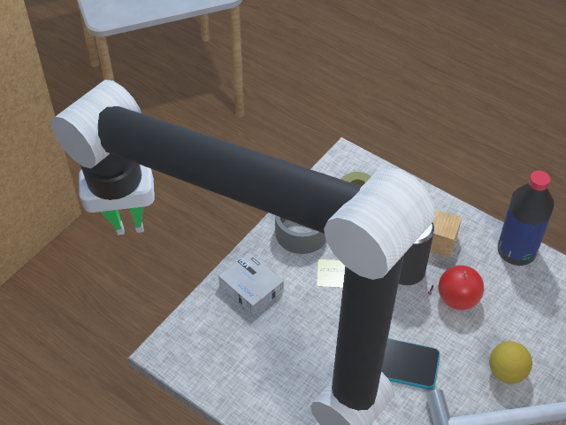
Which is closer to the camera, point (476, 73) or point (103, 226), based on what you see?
point (103, 226)

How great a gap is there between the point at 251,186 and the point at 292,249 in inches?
22.96

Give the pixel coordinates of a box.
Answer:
(251,283)

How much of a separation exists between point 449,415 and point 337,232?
557 millimetres

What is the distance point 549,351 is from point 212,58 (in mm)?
1906

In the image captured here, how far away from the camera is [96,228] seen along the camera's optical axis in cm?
264.1

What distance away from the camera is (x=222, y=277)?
1.503 meters

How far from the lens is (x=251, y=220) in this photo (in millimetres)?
2660

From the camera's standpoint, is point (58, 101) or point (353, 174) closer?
point (353, 174)

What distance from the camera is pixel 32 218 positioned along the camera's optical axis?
2486mm

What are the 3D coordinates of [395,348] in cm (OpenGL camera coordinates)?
(17.5, -21.1, -144.3)

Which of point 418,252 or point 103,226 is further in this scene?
point 103,226

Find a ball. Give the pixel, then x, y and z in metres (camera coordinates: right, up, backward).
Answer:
[510, 362], at (0.335, -0.221, -1.370)

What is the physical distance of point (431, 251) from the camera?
1.569 m

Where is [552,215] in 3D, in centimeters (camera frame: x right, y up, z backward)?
(77.3, -0.9, -266.9)

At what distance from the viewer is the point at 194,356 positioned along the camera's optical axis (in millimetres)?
1444

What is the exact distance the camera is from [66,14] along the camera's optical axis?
3.232m

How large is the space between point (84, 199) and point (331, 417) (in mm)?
435

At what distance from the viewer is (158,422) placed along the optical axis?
7.432 feet
